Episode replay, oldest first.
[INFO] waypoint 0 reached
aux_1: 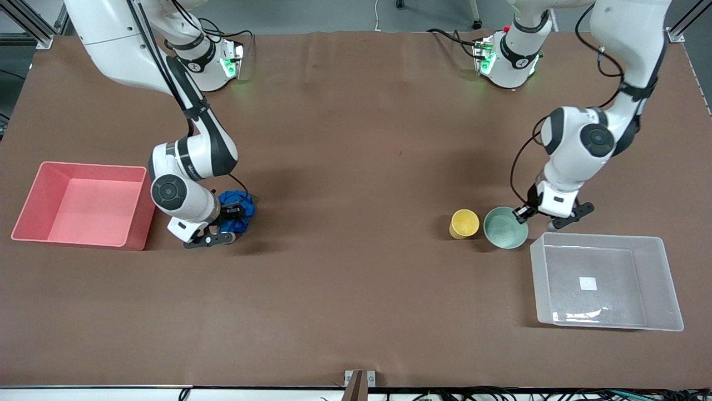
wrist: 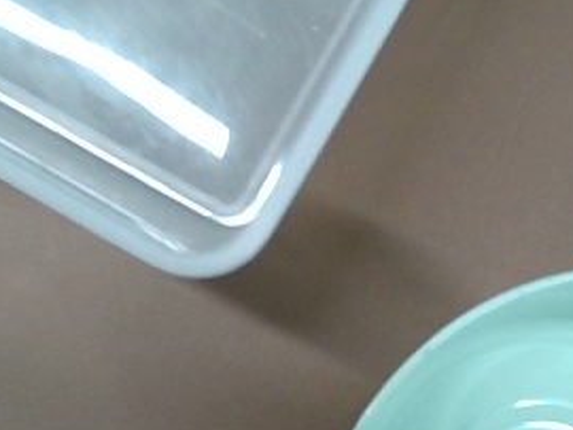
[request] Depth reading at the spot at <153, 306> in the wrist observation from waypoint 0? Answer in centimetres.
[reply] 24
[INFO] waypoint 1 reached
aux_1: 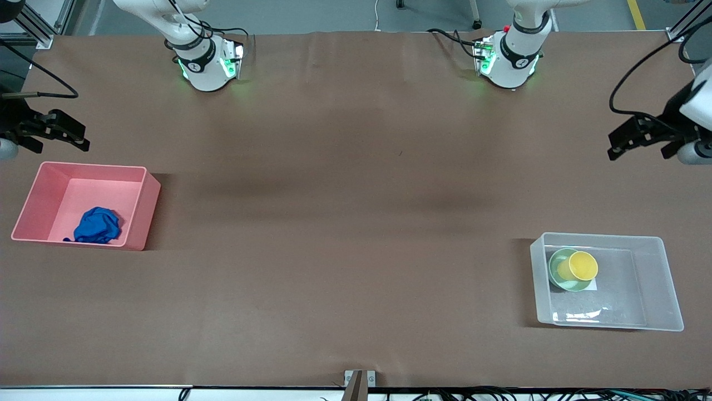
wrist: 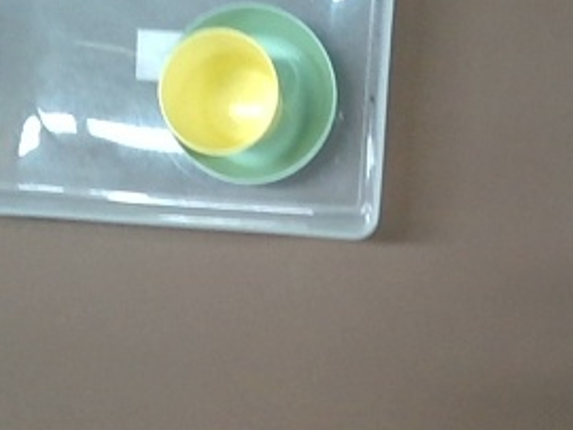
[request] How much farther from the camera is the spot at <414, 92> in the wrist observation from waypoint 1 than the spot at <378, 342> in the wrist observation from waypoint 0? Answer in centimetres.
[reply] 36
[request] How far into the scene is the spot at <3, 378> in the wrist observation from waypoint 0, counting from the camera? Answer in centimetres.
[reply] 24
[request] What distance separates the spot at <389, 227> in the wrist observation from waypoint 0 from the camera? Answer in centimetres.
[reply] 24
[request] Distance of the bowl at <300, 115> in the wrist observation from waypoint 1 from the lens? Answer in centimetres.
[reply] 55
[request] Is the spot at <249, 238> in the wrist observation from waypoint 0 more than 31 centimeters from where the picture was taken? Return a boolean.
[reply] False
